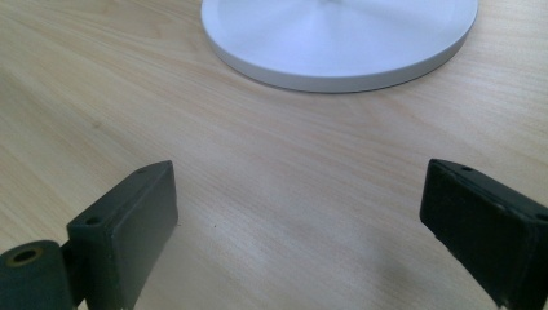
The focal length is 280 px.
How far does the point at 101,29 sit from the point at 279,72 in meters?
0.181

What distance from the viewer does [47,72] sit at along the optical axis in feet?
0.705

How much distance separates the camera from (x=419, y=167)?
14.0 centimetres

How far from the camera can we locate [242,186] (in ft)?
0.469

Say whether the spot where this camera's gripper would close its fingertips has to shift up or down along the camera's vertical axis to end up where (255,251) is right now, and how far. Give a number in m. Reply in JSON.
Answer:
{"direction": "down", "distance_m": 0.036}

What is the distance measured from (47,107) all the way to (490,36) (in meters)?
0.308

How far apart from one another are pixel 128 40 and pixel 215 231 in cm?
18.8

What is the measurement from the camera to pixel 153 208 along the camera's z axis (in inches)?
3.08

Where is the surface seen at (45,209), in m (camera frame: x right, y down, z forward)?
(-0.119, 0.029, 0.145)

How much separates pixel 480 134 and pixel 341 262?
10.2cm

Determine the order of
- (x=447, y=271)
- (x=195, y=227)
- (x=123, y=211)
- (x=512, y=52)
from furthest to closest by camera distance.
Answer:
(x=512, y=52) → (x=195, y=227) → (x=447, y=271) → (x=123, y=211)

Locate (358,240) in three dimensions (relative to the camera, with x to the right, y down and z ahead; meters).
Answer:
(0.037, 0.038, 0.123)

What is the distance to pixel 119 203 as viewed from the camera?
0.223ft

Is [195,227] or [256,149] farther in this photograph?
[256,149]

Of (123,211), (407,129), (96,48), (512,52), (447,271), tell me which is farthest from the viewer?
(96,48)

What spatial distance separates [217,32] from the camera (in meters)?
0.204

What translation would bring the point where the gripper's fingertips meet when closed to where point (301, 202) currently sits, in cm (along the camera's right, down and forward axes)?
(0.5, 1.6, 2.3)

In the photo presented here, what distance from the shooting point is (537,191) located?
0.127m

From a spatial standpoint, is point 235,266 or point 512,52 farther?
point 512,52

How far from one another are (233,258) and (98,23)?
250 millimetres

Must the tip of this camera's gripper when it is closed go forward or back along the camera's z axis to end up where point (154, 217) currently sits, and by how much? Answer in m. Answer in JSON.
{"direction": "back", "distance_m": 0.033}

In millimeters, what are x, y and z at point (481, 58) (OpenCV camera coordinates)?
(134, -62, 179)

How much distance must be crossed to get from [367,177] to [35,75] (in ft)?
0.829

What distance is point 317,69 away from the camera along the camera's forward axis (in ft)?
0.563

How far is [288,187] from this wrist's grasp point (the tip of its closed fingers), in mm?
30

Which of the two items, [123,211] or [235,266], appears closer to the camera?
[123,211]

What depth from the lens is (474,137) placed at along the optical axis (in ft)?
0.481
